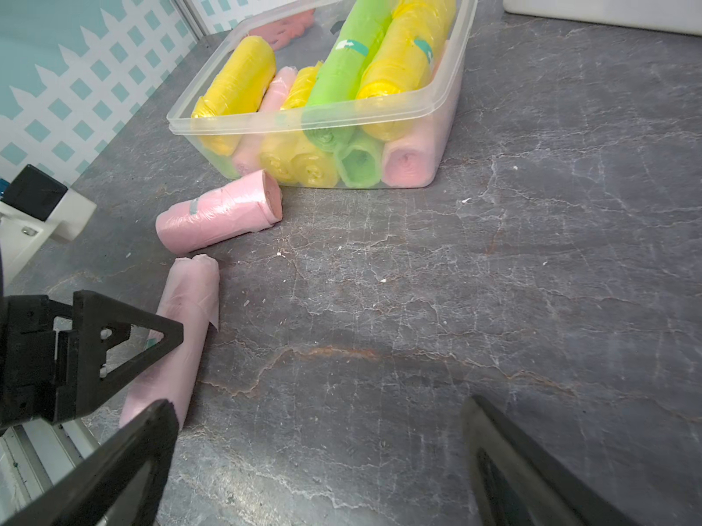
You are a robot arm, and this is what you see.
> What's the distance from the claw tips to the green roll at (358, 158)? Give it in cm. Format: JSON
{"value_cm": 21.3}
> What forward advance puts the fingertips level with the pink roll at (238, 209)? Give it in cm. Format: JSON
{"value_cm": 22.0}
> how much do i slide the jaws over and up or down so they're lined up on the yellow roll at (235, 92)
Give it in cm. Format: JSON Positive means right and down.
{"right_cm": -9.2, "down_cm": -9.3}
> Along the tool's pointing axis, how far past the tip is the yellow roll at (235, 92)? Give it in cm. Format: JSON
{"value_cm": 30.4}
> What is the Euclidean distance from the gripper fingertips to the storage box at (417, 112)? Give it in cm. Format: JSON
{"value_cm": 18.6}
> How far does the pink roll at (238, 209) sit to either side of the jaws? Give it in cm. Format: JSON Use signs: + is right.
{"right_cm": -7.9}
